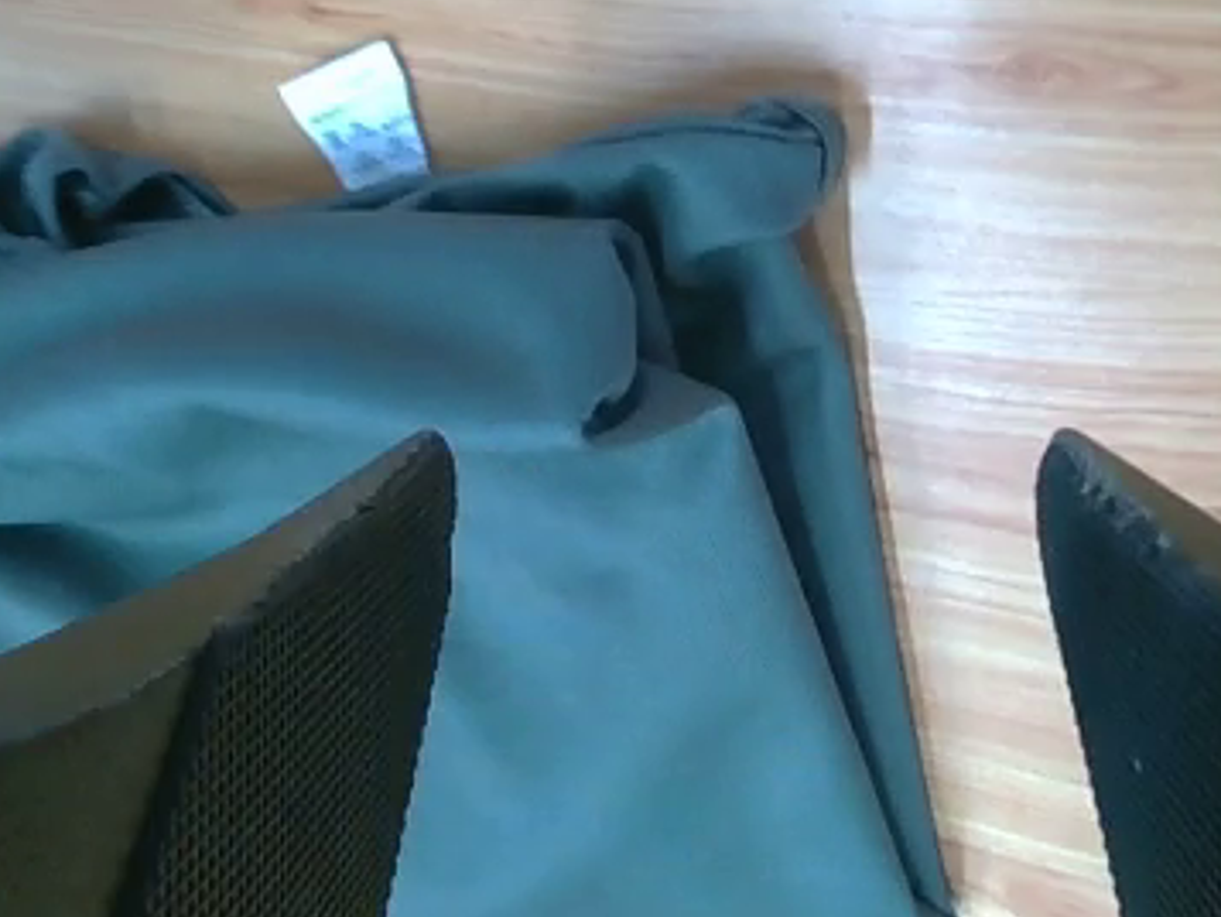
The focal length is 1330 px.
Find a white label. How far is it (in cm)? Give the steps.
Pixel: (350, 100)
Edges: (332, 63), (389, 177)
Size in pixels = √((389 - 332)² + (177 - 63)²) = 127 px
Real size ≈ 2.5 cm
Distance from the camera = focal length · real size / size in pixels = 1330 · 2.5 / 127 = 26.2 cm
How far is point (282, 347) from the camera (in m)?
0.234
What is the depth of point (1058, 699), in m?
0.260
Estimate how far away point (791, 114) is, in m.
0.223
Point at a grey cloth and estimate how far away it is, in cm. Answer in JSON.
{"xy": [672, 747], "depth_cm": 26.8}
